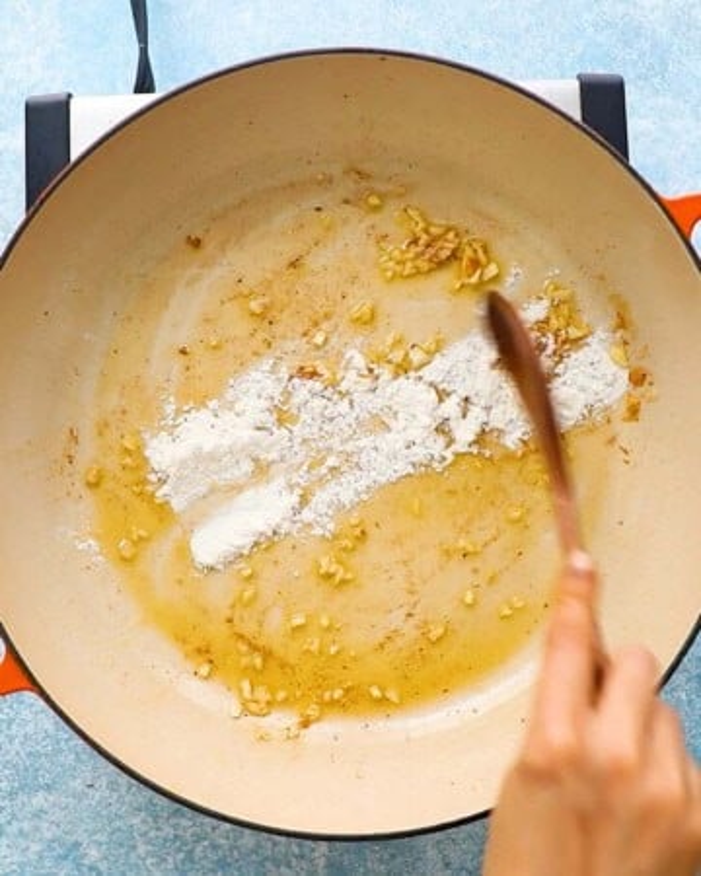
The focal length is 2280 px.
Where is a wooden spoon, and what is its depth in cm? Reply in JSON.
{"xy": [540, 417], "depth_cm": 83.6}
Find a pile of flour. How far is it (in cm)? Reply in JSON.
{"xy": [347, 438], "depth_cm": 96.2}
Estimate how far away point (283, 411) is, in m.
0.962
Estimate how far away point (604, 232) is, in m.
0.951
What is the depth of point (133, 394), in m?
0.971
